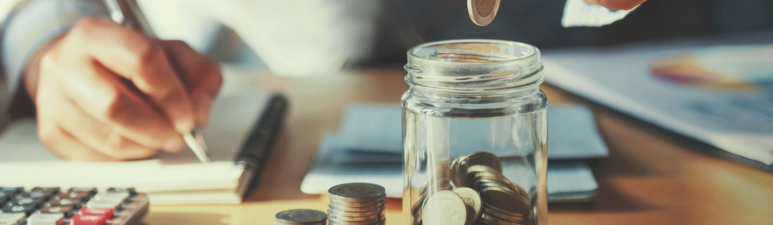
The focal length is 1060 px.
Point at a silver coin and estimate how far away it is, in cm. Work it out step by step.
Location: (359, 203)
Endpoints: (330, 203), (386, 202)
Size in pixels = sqrt((386 - 330)^2 + (203 - 202)^2) = 56 px
Physical size ≈ 2.5 cm
Distance from the camera = focal length * physical size / size in pixels = 1060 * 2.5 / 56 = 47.3 cm
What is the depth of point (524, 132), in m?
0.495
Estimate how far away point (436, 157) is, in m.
0.492
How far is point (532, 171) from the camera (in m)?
0.499
